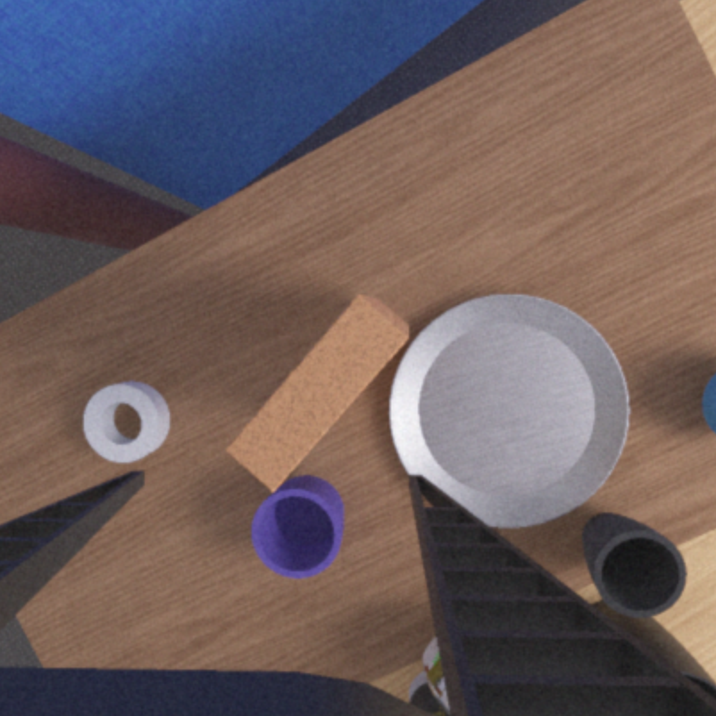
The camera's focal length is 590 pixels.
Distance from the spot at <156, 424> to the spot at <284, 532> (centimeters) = 12.6
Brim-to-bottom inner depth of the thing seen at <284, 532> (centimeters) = 3.9
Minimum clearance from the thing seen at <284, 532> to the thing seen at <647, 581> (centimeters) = 16.4
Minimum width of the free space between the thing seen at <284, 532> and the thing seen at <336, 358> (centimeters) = 4.2
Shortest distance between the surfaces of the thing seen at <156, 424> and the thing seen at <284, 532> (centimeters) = 9.3
